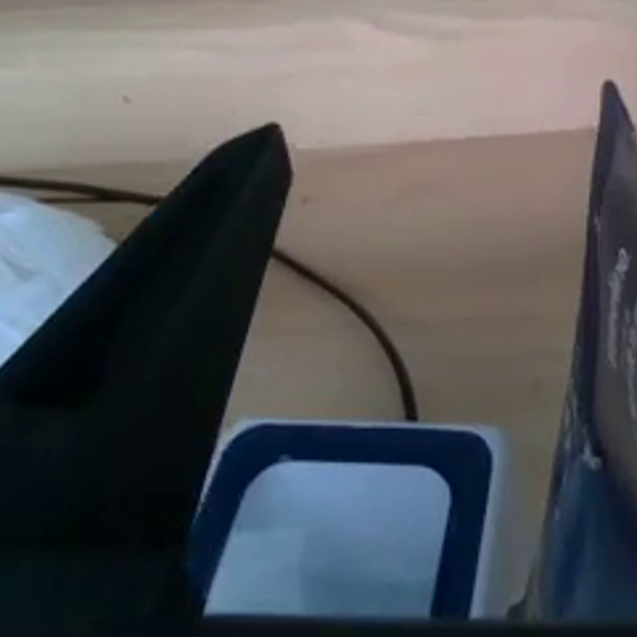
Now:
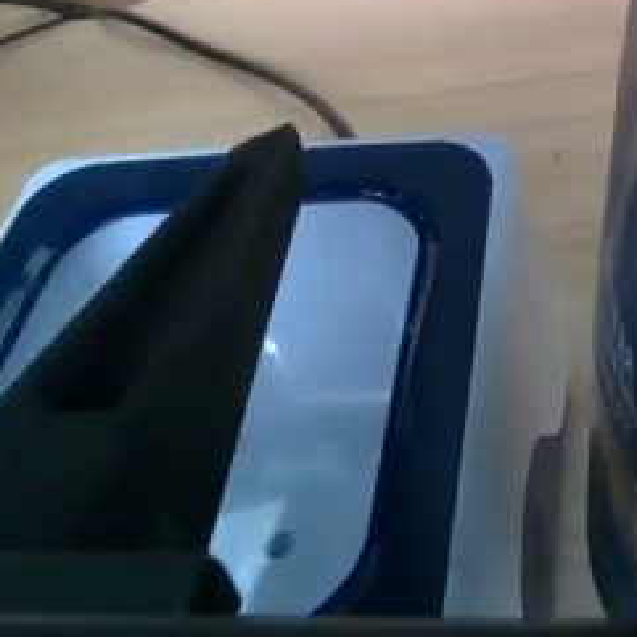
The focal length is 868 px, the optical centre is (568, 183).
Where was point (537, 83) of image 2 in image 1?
[530, 319]
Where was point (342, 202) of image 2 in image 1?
[406, 467]
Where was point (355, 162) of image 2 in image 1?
[415, 441]
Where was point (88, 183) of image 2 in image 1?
[259, 438]
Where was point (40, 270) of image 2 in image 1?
[234, 496]
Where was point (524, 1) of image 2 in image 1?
[526, 242]
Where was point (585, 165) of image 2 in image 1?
[557, 393]
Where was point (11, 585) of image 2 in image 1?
on the gripper
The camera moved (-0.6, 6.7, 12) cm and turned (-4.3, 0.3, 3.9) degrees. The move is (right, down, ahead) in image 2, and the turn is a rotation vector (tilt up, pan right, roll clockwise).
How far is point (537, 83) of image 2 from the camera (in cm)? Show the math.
Match in image 1: (530, 319)
Lens distortion: small
Corrected for the turn = (530, 319) rotated by (4.3, -0.3, -3.9) degrees = (533, 255)
Disparity in y = 255 - 83 = 172 px
Pixels from centre = 255 - 183 = 72 px
Depth = (focal length · move down - pixels from centre · move ahead) / disparity = (868 · 6.7 - 72 · 12) / 172 = (5815.6 - 864) / 172 = 4951.6 / 172 = 28.8 cm
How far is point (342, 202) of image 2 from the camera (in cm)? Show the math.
Match in image 1: (406, 467)
Lens distortion: small
Corrected for the turn = (406, 467) rotated by (4.3, -0.3, -3.9) degrees = (422, 407)
Disparity in y = 407 - 202 = 205 px
Pixels from centre = 407 - 183 = 224 px
Depth = (focal length · move down - pixels from centre · move ahead) / disparity = (868 · 6.7 - 224 · 12) / 205 = (5815.6 - 2688) / 205 = 3127.6 / 205 = 15.3 cm
